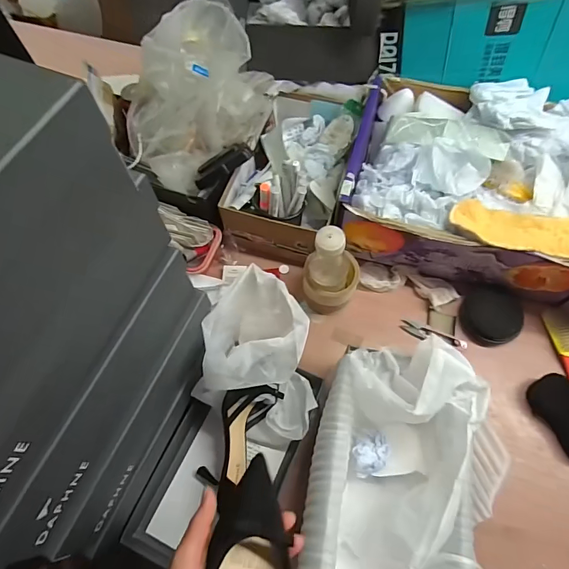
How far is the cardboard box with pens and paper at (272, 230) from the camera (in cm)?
70.7
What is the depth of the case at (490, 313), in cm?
63.4
